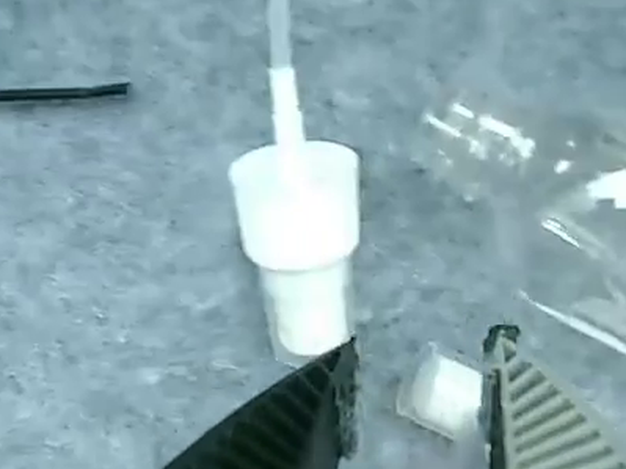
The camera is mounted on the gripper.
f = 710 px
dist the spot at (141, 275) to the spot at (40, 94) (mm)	42
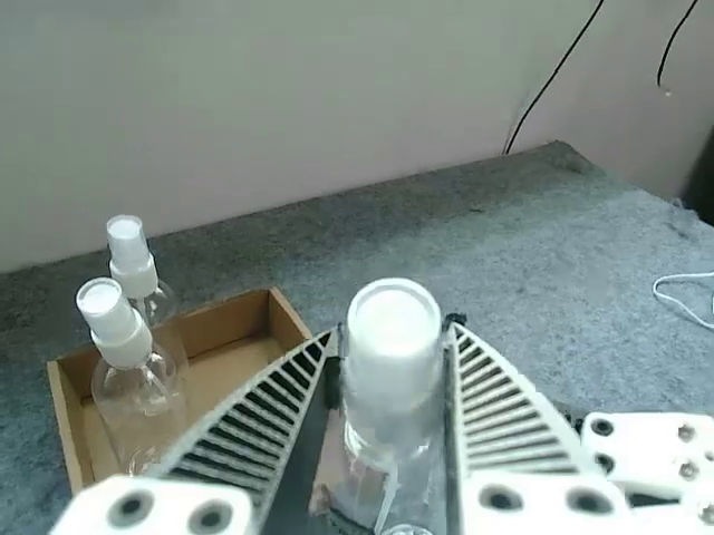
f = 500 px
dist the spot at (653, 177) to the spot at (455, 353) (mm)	1092
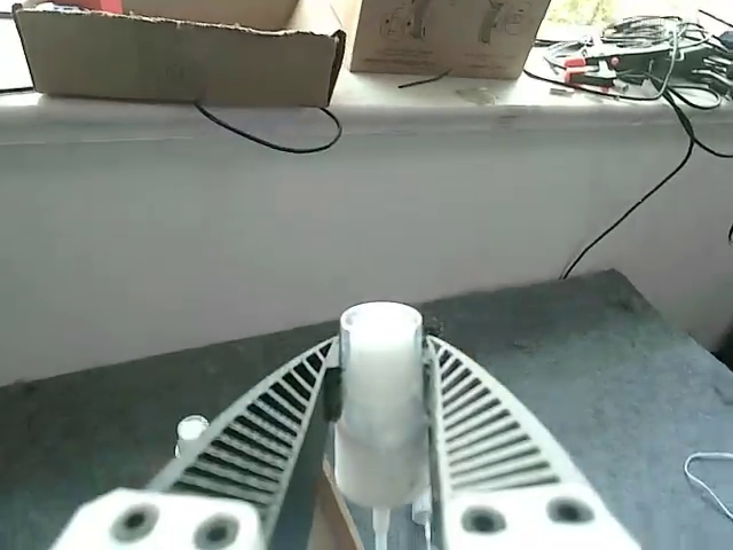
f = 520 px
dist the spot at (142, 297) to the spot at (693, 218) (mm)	778
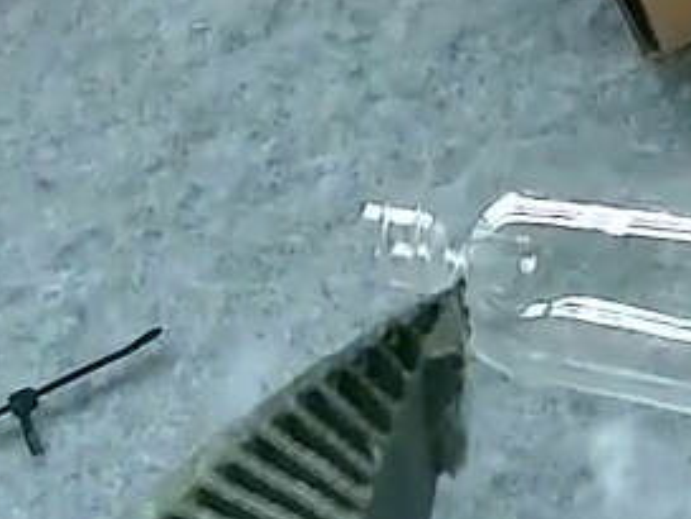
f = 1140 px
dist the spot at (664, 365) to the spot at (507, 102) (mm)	62
